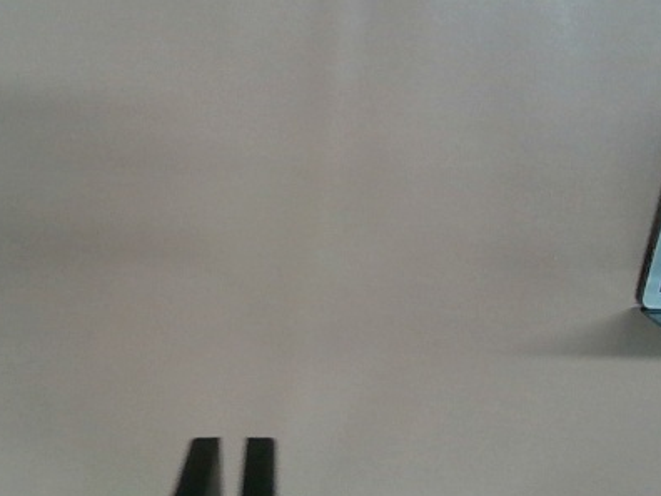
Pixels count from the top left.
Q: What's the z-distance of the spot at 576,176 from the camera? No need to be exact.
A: roughly 54 cm
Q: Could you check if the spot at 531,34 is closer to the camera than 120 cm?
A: yes
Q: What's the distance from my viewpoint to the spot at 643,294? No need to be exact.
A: roughly 59 cm
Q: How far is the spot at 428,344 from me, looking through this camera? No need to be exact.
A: roughly 58 cm
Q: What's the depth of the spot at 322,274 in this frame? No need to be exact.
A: roughly 54 cm
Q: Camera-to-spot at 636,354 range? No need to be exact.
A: roughly 61 cm
